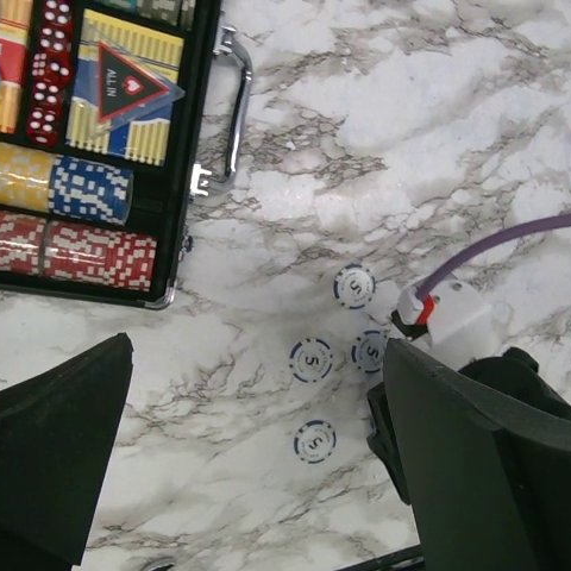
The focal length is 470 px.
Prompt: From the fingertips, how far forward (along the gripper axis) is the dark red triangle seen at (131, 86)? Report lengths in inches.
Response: 8.8

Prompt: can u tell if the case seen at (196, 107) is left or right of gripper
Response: left

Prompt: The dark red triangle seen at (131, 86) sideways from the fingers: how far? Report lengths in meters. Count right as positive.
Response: -0.091

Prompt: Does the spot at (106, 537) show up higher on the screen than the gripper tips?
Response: no

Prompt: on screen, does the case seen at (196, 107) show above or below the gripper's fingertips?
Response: above

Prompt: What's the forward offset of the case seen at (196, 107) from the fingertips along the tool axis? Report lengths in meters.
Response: 0.229

